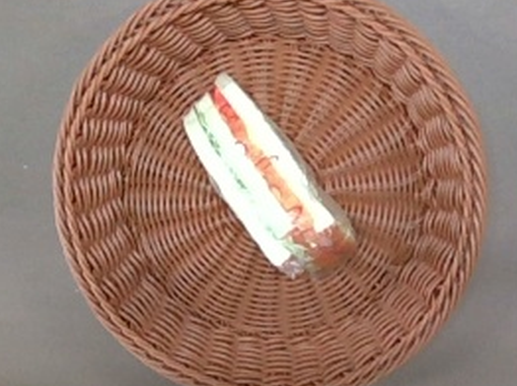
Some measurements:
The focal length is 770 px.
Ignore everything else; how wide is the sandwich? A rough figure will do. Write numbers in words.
Fifty-three millimetres.
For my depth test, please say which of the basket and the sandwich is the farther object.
The basket.
